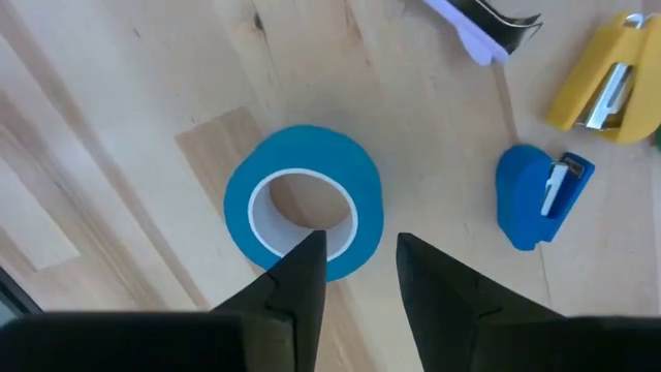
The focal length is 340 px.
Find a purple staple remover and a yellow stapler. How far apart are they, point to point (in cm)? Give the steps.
Purple staple remover: at (494, 34), depth ≈ 10.8 cm
Yellow stapler: at (606, 101), depth ≈ 10.9 cm
Offset across the image ≈ 4.3 cm
Depth offset = 10.9 - 10.8 = 0.1 cm
Total distance = sqrt(offset across the image^2 + depth offset^2) = sqrt(4.3^2 + 0.1^2) = 4.3 cm
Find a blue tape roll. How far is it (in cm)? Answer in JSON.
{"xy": [308, 150], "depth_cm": 12.3}
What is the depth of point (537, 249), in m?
0.149
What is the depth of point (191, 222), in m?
0.164
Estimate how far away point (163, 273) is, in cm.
18.0
